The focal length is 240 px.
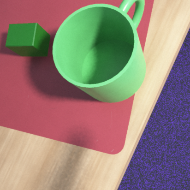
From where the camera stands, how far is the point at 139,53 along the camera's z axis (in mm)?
232

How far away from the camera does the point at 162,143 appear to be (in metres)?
1.035

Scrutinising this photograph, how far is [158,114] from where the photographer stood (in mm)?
1063

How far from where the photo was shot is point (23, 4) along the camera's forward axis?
362 mm

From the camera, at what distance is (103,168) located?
0.923 ft

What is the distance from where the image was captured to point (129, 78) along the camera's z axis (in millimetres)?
234

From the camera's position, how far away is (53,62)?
0.328 metres

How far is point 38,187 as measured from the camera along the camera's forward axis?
0.982ft

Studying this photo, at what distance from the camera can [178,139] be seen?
102.0cm

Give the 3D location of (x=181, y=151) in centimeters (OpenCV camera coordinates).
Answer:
(35.5, 23.2, 100.7)

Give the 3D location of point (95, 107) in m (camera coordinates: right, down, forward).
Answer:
(0.000, 0.015, 0.298)

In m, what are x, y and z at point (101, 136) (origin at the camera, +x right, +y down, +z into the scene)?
(0.008, 0.049, 0.289)
